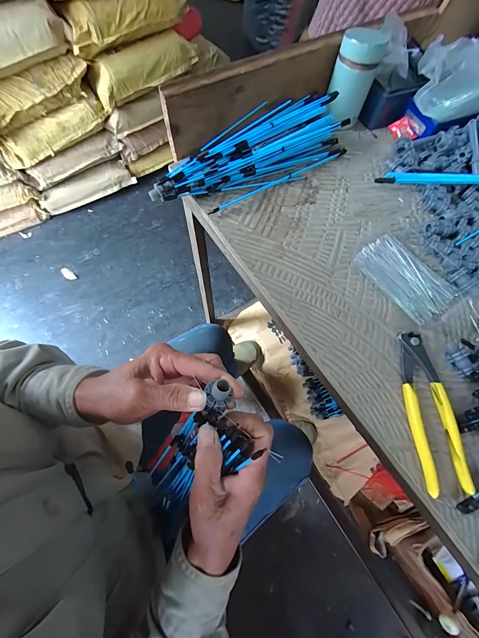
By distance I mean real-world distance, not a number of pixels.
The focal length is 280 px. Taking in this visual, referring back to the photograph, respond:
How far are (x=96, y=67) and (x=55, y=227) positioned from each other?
25.37 inches

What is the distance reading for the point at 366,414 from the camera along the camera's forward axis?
0.307m

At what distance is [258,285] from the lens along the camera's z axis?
1.219ft

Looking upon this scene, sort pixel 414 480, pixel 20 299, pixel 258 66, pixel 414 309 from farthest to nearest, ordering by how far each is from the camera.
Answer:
pixel 20 299 > pixel 258 66 > pixel 414 309 > pixel 414 480

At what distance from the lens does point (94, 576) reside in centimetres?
22.0

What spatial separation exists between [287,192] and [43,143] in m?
1.122

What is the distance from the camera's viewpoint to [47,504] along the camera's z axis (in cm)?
20.7

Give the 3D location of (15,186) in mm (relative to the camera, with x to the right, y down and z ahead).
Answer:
(-880, -520, 1119)

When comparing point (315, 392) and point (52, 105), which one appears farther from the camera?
point (52, 105)

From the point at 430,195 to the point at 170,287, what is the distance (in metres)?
0.975

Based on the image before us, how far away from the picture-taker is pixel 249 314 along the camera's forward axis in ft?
3.293

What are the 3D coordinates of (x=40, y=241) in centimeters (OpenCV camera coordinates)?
(-88.3, -34.6, 126.3)

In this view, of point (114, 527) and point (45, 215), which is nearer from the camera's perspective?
point (114, 527)

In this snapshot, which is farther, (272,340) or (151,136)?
(151,136)

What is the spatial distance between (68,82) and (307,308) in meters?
1.247

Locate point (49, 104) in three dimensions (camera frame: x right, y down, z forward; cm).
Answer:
(-67.6, -76.4, 101.4)

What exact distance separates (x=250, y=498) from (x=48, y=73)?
4.456ft

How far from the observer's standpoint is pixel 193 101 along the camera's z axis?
390 millimetres

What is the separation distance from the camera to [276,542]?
87.0 cm

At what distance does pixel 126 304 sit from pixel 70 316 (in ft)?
0.709

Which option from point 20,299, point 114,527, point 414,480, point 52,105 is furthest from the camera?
point 20,299

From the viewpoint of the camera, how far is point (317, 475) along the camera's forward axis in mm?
832

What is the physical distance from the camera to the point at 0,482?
0.185 metres
